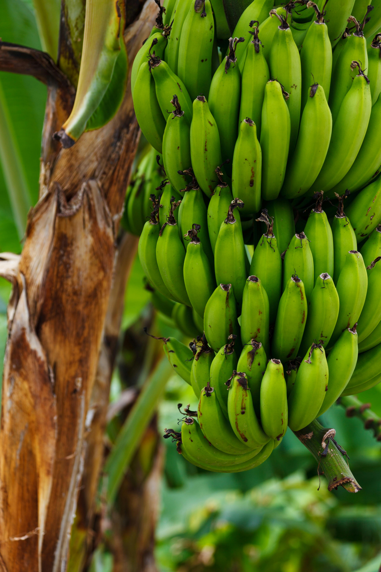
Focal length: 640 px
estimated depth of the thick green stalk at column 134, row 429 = 116 cm
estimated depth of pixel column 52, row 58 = 80 cm
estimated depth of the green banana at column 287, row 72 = 62 cm
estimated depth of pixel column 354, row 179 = 67 cm
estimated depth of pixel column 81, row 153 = 81 cm
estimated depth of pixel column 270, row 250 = 63 cm
